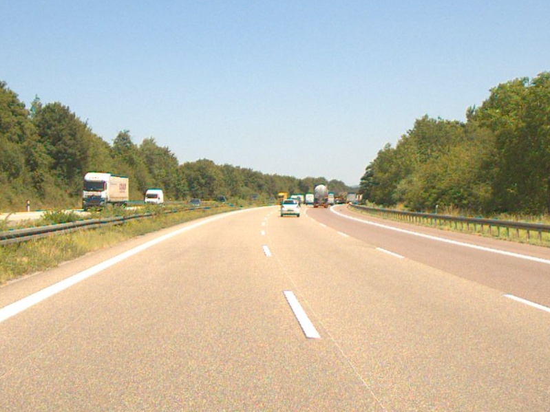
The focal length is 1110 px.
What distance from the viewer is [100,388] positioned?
29.9 feet

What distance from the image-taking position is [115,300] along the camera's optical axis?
1708 centimetres

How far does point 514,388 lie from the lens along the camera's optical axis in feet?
31.2

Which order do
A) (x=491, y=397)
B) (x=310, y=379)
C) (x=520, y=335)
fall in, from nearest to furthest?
(x=491, y=397)
(x=310, y=379)
(x=520, y=335)

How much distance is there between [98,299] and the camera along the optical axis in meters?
17.2

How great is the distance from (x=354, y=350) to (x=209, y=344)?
5.14ft

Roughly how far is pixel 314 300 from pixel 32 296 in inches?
177

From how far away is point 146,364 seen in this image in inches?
417

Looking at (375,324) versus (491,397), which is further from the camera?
(375,324)

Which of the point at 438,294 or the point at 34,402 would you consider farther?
the point at 438,294

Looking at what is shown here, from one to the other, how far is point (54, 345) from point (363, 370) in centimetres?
346

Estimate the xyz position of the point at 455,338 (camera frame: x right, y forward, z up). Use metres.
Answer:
(2.09, 12.92, -1.46)

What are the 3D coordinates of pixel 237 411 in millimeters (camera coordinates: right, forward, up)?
(-276, 8182, -1442)

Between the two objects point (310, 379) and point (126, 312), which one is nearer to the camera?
point (310, 379)

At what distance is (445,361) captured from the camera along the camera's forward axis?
1095 cm

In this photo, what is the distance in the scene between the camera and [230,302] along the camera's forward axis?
16796 mm

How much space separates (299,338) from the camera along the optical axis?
1262cm

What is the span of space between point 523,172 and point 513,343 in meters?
67.0

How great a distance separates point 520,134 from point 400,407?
232 feet

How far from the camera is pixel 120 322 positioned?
14016 mm

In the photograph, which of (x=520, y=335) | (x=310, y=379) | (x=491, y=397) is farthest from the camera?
(x=520, y=335)

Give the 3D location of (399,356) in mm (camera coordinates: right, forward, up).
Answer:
(1259, 11202, -1447)

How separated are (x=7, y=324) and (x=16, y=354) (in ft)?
8.60
